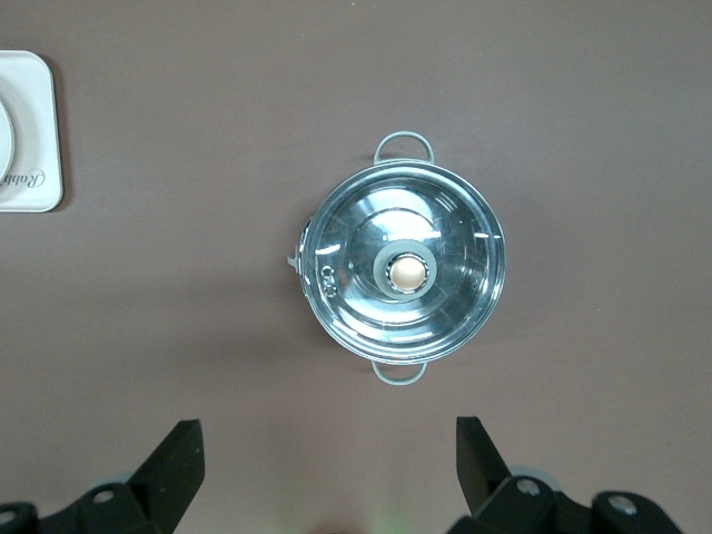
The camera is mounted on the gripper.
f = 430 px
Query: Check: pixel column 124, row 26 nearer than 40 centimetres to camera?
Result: no
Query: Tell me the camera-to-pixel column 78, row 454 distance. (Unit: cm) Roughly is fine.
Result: Estimated at 69 centimetres.
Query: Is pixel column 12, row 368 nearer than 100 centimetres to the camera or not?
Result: yes
